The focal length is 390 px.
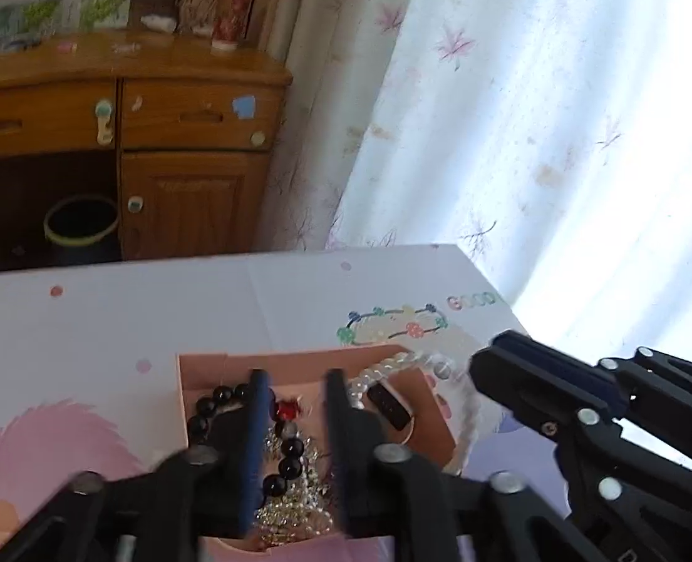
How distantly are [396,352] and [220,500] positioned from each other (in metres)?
0.240

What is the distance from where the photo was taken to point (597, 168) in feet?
1.109

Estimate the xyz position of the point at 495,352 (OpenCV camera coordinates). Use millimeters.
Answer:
(48, 23, 116)

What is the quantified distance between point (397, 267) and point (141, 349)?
0.292 meters

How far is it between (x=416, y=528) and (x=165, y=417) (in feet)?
0.753

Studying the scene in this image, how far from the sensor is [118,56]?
0.570 metres

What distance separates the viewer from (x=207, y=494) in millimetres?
64

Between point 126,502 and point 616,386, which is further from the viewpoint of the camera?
point 616,386

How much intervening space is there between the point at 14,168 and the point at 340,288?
1.016 meters

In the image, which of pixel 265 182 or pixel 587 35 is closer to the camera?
pixel 587 35

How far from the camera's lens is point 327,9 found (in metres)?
0.606

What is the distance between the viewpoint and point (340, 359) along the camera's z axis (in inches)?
10.98

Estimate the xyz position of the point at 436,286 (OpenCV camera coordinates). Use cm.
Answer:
(10.7, 0.7, 44.4)

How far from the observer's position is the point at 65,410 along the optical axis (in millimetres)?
205

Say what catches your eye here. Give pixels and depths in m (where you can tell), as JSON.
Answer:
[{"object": "pearl bracelet", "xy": [406, 361]}, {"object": "counter", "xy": [89, 320], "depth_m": 0.262}]

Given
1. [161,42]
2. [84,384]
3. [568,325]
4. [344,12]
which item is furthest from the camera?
[161,42]

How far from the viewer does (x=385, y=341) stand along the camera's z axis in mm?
356

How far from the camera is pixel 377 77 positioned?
0.540 metres
